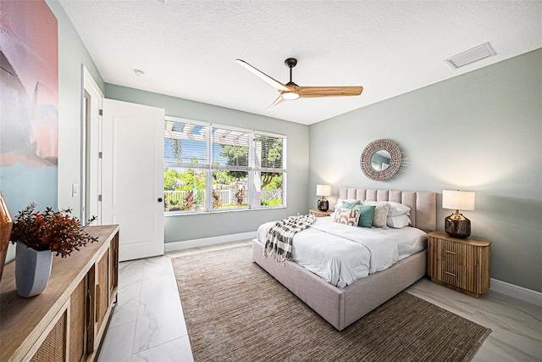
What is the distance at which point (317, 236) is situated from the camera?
96.3 inches

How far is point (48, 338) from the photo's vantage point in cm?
82

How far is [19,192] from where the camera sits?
1.23 metres

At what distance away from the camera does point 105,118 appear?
3.04 m

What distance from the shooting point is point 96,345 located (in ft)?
4.65

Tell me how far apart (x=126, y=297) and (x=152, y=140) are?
7.30ft

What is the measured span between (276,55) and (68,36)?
1995 millimetres

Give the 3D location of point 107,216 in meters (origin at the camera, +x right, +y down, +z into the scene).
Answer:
(-2.36, 0.51, 3.04)

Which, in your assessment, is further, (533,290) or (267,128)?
(267,128)

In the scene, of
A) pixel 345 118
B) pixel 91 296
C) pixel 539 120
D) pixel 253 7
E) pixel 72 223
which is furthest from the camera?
pixel 345 118

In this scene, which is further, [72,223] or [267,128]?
[267,128]

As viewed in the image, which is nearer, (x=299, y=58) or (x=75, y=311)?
(x=75, y=311)

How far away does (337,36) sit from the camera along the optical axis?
2150mm

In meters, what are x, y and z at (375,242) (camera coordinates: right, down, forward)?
(1.15, 0.67, 2.32)

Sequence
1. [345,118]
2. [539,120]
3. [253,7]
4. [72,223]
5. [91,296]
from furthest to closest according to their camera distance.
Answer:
[345,118], [539,120], [253,7], [91,296], [72,223]

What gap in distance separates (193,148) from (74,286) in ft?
10.7

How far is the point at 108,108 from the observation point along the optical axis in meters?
3.07

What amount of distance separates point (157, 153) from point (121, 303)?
2.12 metres

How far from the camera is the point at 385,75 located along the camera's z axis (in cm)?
291

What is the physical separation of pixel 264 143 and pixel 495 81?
12.2 feet

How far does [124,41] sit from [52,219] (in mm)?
2222

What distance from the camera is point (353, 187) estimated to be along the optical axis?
4.29 metres

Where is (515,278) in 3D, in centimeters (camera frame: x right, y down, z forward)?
(280, 112, 242)
